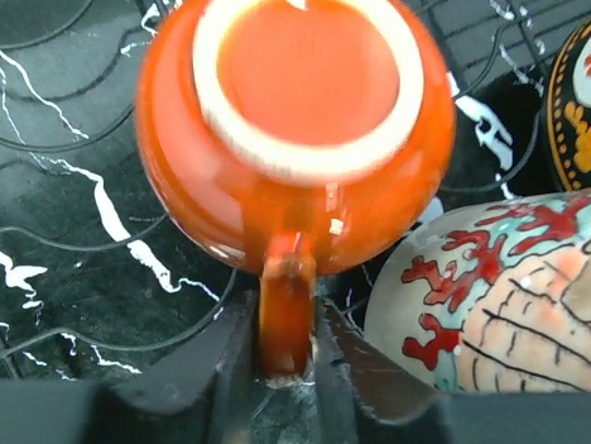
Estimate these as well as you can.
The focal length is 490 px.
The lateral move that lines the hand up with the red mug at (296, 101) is 3 millimeters to the right.
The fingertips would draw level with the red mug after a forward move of 11 millimeters.
